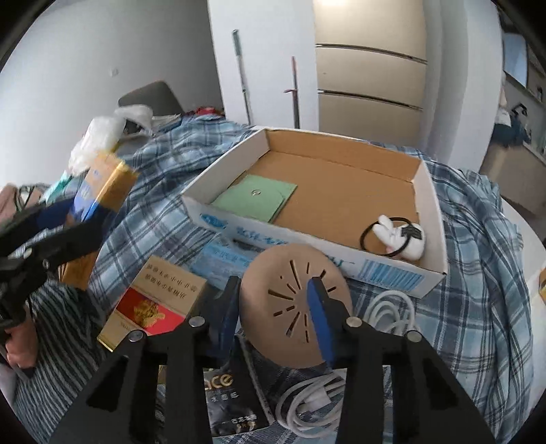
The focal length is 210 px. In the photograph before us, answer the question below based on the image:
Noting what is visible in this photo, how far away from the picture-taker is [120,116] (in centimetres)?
33.8

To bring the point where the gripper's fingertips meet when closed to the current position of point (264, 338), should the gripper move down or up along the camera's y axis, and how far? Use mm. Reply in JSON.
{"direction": "down", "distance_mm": 19}

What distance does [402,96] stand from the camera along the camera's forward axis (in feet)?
2.231

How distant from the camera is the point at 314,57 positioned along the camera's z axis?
1063mm

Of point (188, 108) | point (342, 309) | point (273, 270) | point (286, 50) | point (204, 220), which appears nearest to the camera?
point (342, 309)

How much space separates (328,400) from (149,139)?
0.531m

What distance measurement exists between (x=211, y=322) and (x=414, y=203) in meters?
0.255

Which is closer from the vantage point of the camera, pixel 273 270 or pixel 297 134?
pixel 273 270

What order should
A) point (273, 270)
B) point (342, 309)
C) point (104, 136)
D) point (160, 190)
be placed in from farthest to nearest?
point (104, 136)
point (160, 190)
point (273, 270)
point (342, 309)

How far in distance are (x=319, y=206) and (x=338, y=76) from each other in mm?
898

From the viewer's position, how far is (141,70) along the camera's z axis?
1634 millimetres

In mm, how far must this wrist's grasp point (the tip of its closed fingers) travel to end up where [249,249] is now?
65

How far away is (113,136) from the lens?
315 millimetres

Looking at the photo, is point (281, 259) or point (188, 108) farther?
point (188, 108)

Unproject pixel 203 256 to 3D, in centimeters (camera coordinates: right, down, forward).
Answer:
(-5.2, 2.2, 15.3)

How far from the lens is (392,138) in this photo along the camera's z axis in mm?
850

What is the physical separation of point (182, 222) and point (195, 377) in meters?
0.203

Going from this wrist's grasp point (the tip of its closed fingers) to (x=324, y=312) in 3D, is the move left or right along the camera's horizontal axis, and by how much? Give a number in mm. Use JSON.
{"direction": "right", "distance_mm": 21}

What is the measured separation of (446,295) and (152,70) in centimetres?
312.8

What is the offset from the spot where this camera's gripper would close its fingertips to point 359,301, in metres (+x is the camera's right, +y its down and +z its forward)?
(0.067, 0.020, 0.016)

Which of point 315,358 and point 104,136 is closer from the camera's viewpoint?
point 315,358

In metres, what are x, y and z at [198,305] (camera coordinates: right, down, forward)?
(-0.054, 0.057, 0.140)

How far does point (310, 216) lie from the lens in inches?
8.42

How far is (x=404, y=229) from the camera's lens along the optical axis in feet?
0.516

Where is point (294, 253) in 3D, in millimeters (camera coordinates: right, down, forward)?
(14, 15, 128)

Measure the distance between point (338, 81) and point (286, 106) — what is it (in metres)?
0.725

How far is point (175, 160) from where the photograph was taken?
1.012 feet
